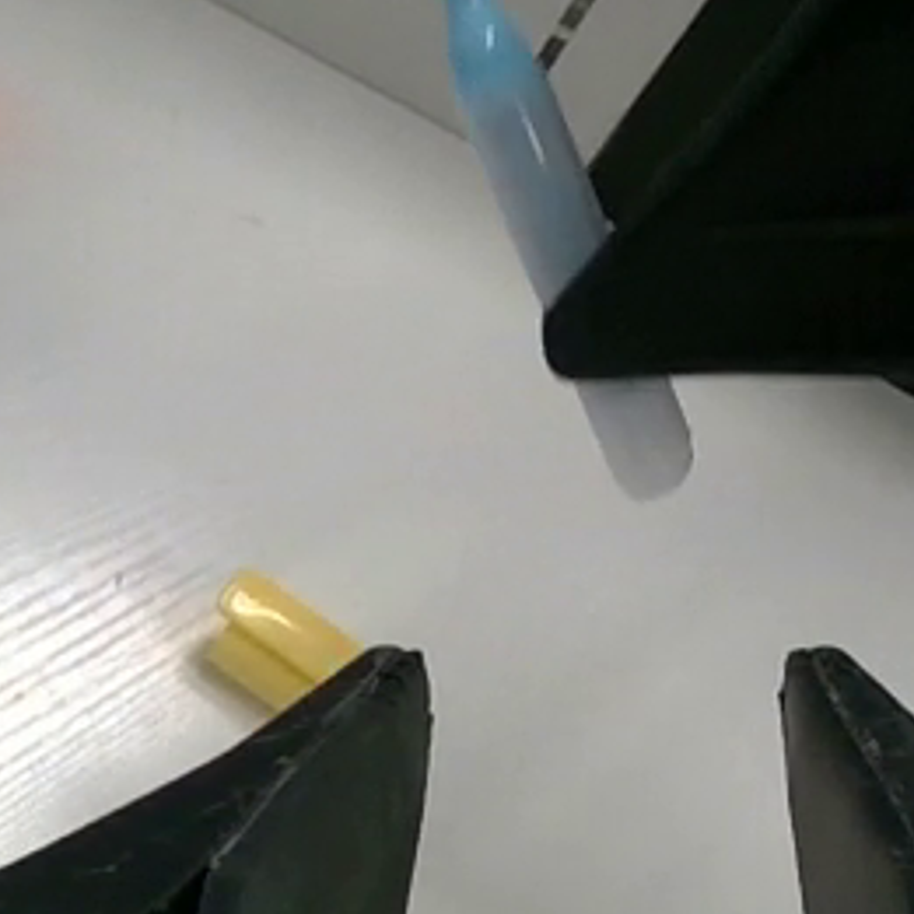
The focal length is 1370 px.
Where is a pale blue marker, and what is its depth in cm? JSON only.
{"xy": [516, 124], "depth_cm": 22.2}
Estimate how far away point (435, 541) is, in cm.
36.9
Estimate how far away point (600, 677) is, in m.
0.37
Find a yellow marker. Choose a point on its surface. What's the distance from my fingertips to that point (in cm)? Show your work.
Where the fingertips would meet: at (600, 670), depth ≈ 14.9 cm
Yellow marker: at (274, 642), depth ≈ 30.7 cm
Ahead = object depth - fingertip depth = 30.7 - 14.9 = 15.8 cm
Right of the fingertips ≈ -7.9 cm
Down from the fingertips ≈ 1.1 cm
Straight-line distance = √(ahead² + right² + down²) = √(15.8² + (-7.9)² + 1.1²) = 17.7 cm
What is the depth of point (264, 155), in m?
0.41
